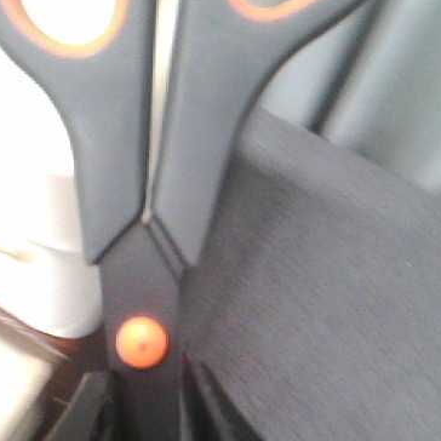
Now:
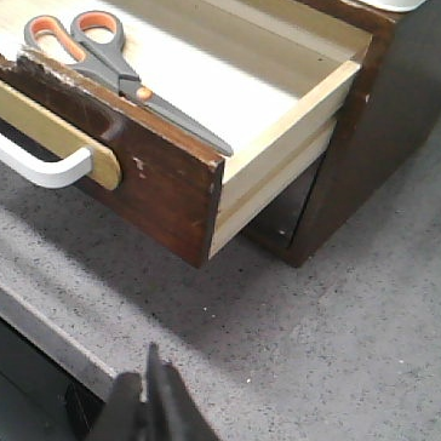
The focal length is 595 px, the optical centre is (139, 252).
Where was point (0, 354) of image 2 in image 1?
out of view
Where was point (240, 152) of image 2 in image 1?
out of view
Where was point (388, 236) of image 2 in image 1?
hidden
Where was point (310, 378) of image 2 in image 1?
out of view
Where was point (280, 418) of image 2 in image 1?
out of view
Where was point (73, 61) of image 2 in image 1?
out of view
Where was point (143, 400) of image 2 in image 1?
on the gripper
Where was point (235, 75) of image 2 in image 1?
out of view
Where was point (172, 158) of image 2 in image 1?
out of view
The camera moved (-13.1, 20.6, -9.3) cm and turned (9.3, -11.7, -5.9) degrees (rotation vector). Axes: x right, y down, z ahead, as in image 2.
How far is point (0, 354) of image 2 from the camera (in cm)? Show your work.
Same point in image 1: out of view, so can't triangulate
Estimated depth ≈ 58.9 cm
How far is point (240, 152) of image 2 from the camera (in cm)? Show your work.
Same point in image 1: out of view, so can't triangulate
Estimated depth ≈ 30.6 cm
